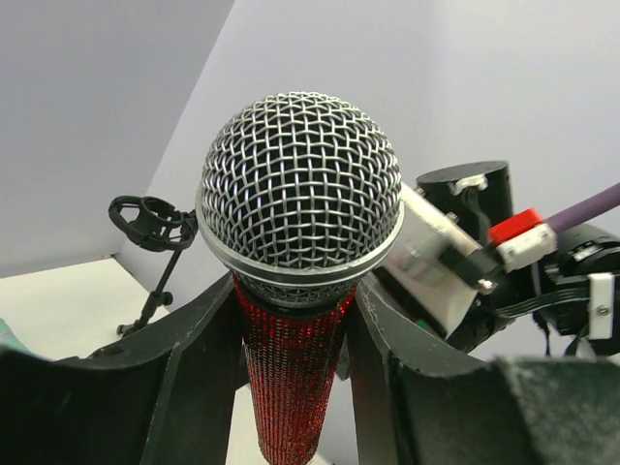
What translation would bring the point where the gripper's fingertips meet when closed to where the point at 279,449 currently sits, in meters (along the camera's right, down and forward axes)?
(-0.009, 0.088, 0.038)

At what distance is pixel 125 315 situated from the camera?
2.372 feet

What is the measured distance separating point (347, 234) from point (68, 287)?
0.78 m

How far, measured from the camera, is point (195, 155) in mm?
778

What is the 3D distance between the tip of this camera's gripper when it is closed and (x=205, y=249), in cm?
67.9

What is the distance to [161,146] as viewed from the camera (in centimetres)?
78.4

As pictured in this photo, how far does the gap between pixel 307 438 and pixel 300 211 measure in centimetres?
14.3

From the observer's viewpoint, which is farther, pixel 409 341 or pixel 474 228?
pixel 474 228

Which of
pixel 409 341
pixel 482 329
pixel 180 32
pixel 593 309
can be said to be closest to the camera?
pixel 409 341

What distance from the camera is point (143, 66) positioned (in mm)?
630

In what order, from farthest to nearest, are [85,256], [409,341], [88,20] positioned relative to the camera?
1. [85,256]
2. [88,20]
3. [409,341]

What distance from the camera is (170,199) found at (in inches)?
32.08

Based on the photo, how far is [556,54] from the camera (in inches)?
21.05

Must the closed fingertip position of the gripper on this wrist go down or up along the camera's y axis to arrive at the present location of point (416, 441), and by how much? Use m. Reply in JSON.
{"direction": "down", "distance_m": 0.016}

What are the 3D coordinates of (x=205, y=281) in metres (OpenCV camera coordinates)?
(-0.215, 0.094, 0.804)

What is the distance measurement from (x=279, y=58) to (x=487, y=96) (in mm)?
361

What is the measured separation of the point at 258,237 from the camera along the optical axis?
83mm

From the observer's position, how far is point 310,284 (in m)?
0.09

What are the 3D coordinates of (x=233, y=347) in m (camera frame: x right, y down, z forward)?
(-0.025, 0.037, 0.127)

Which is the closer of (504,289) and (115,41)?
(504,289)

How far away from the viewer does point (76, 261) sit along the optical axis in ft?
2.60

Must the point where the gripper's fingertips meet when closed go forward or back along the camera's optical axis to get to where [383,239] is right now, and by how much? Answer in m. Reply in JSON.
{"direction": "back", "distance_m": 0.057}

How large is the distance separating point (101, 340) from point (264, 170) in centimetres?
69.1

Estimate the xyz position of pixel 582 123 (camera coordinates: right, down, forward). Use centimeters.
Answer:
(38.9, -16.1, 53.3)

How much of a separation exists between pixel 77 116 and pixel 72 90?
45 mm

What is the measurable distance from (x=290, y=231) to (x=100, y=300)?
2.495ft

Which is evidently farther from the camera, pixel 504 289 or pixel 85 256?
pixel 85 256
